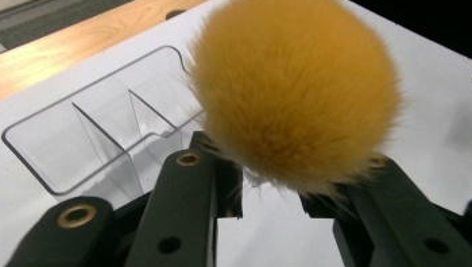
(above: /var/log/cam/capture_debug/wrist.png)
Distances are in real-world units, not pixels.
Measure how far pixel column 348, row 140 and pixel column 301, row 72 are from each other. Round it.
2 centimeters
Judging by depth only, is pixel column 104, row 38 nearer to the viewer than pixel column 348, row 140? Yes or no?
no
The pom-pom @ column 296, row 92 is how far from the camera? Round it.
7 centimeters
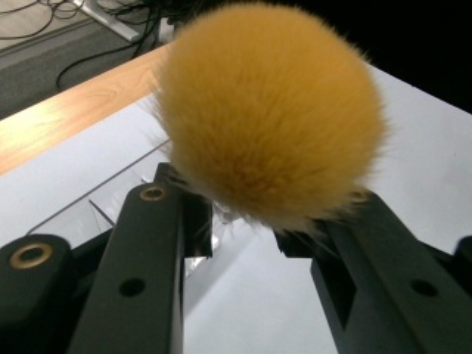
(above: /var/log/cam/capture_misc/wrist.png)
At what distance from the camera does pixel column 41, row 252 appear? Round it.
6 centimeters
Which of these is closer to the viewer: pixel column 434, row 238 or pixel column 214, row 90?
pixel column 214, row 90
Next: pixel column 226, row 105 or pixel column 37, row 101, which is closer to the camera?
pixel column 226, row 105
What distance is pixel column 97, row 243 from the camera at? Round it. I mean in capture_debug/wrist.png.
6 centimeters
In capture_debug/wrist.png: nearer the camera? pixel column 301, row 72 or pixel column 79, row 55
pixel column 301, row 72
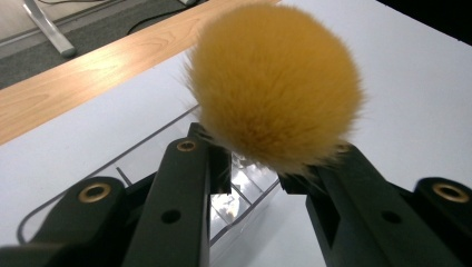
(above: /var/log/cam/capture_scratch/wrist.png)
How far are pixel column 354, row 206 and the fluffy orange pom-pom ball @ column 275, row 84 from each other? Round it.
4 centimeters
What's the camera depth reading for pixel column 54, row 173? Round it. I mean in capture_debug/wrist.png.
23 centimeters
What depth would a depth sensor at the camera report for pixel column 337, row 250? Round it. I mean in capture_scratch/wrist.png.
7 centimeters
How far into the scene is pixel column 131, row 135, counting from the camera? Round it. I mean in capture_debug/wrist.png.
28 centimeters
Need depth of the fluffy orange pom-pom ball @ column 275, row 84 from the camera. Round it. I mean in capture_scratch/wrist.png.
7 centimeters
